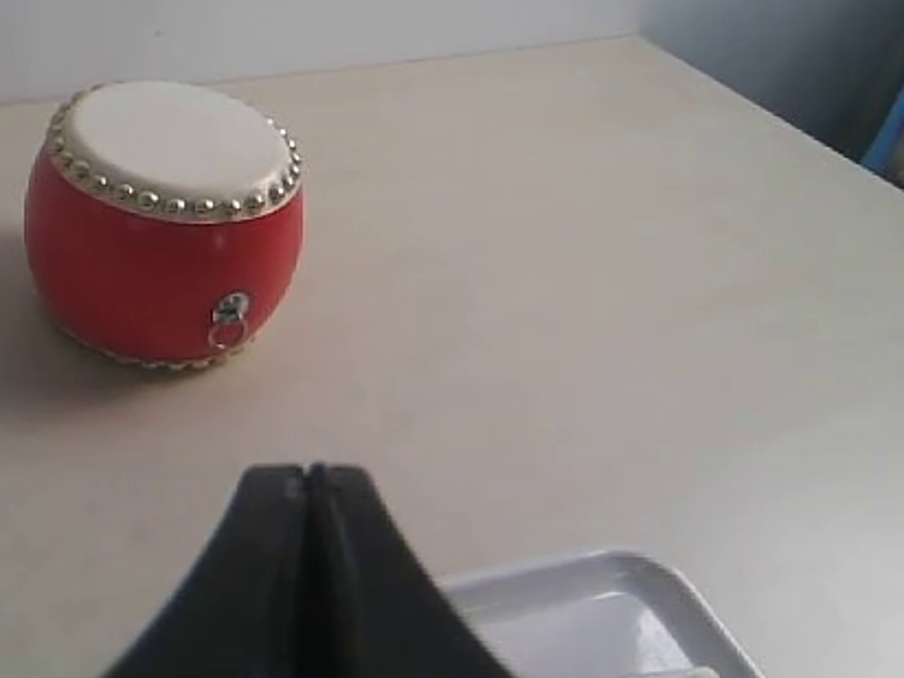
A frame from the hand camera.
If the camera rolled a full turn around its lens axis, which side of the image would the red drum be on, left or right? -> Left
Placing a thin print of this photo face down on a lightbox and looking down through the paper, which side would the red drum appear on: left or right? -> Right
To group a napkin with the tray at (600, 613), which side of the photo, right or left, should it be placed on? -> Right
